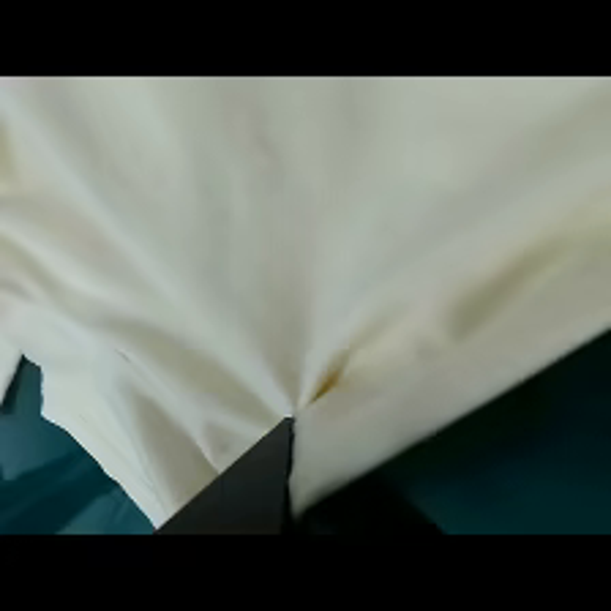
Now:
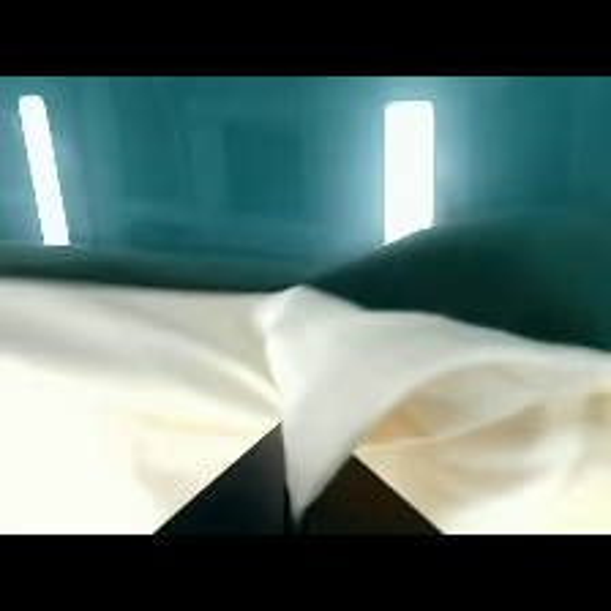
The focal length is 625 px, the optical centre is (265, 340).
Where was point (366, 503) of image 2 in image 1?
on the gripper
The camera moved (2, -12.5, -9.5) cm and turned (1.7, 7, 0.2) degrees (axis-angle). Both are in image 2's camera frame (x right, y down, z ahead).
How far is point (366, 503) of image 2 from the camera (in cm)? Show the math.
Same point in image 1: it moves with the camera, so can't triangulate
Depth ≈ 11.4 cm
